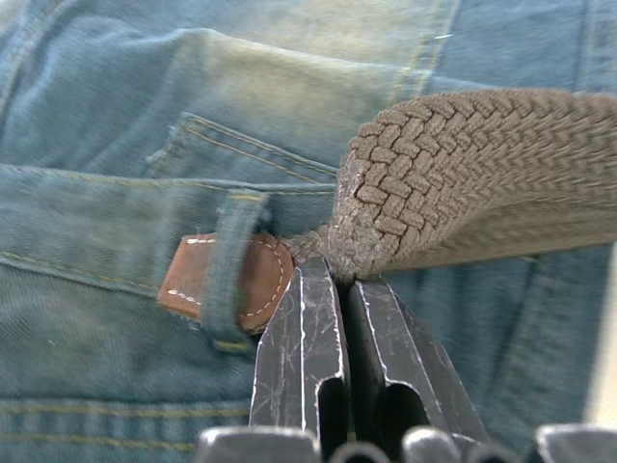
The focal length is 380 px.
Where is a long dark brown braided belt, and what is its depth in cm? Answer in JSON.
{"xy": [453, 178], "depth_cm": 9.8}
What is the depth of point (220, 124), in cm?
16.5
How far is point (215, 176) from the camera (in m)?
0.153
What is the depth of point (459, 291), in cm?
12.5
